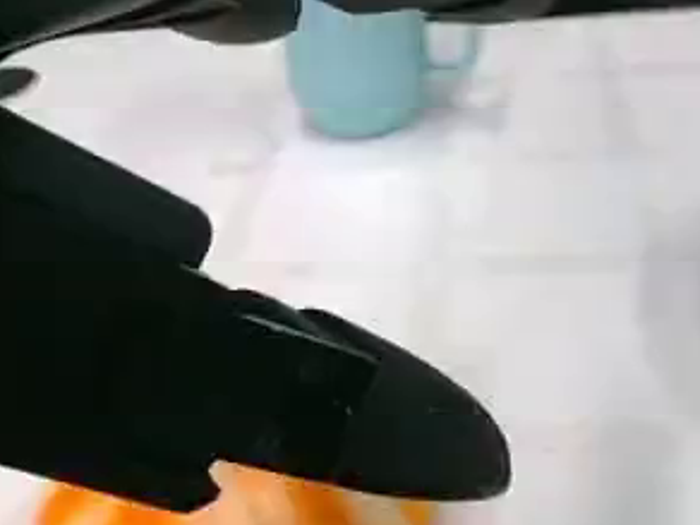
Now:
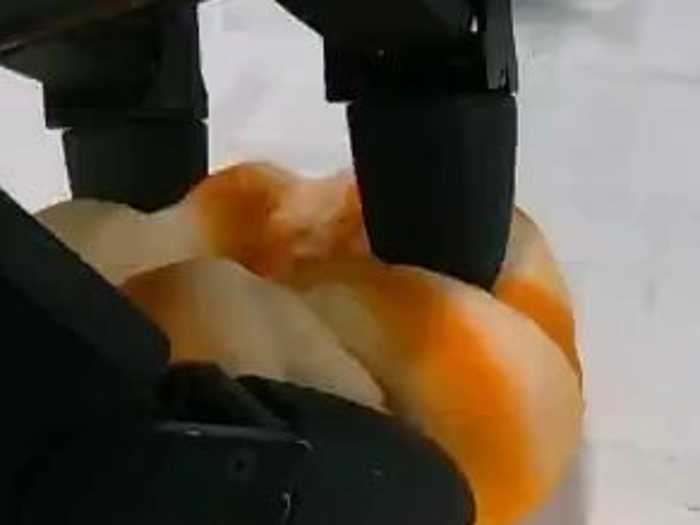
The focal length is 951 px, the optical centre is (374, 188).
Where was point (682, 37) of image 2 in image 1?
[539, 115]
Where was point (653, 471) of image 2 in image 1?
[525, 431]
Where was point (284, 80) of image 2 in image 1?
[259, 207]
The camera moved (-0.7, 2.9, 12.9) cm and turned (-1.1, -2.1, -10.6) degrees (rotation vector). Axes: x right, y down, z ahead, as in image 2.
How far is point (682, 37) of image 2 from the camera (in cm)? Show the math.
Match in image 1: (539, 115)
Lens distortion: small
Without the rotation = (539, 115) rotated by (1.1, 2.1, 10.6) degrees = (588, 131)
Disparity in x = 588 - 682 = -94 px
Pixels from centre = 588 - 374 = 214 px
Depth = (focal length × move right - pixels from centre × move ahead) / disparity = (951 × (-0.7) - 214 × 12.9) / (-94) = (-665.7 - 2760.6) / (-94) = -3426.3 / (-94) = 36.5 cm
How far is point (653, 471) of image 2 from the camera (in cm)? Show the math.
Match in image 1: (525, 431)
Lens distortion: small
Without the rotation = (525, 431) rotated by (1.1, 2.1, 10.6) degrees = (514, 440)
Disparity in x = 514 - 653 = -139 px
Pixels from centre = 514 - 374 = 140 px
Depth = (focal length × move right - pixels from centre × move ahead) / disparity = (951 × (-0.7) - 140 × 12.9) / (-139) = (-665.7 - 1806) / (-139) = -2471.7 / (-139) = 17.8 cm
